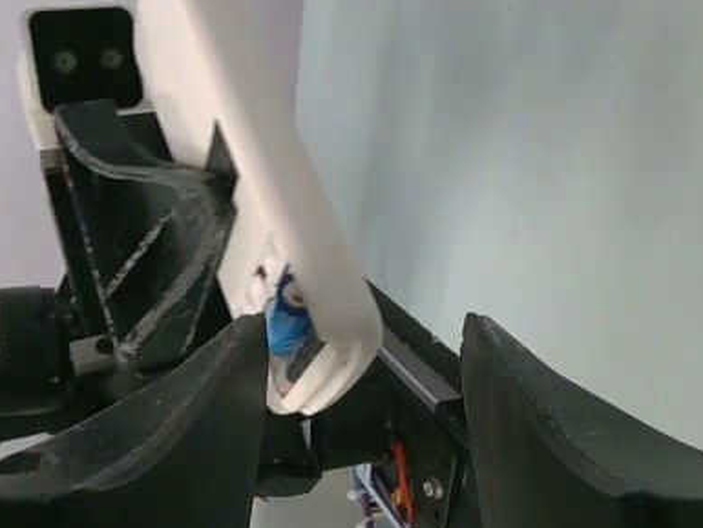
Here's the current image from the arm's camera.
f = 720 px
- Tell me the distance between the camera and the blue battery at <287, 318>. (Unit: centimetres) Roughly is fine. Answer in JSON.
- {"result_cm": 16}
- the depth at the point at <563, 481>? (Unit: centimetres) Roughly is fine. Answer in JSON.
- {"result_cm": 7}
- The blue battery at <287, 318> to the point at <209, 8>, how far? (Unit: centimetres) Roughly is fine. Answer in JSON.
- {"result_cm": 8}
- Please identify which of the point at <209, 8> and the point at <404, 519> is nearest the camera. Answer in JSON.
- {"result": "point at <209, 8>"}
- What is the depth value of the point at <521, 256>? (Unit: centimetres) Roughly is fine. Answer in JSON.
- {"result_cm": 40}
- distance camera the point at <590, 121>
(Unit: centimetres) Roughly is fine. Answer in JSON.
- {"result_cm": 34}
- What's farther from the viewpoint: the point at <426, 64> or the point at <296, 320>? Answer in JSON.
- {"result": "point at <426, 64>"}
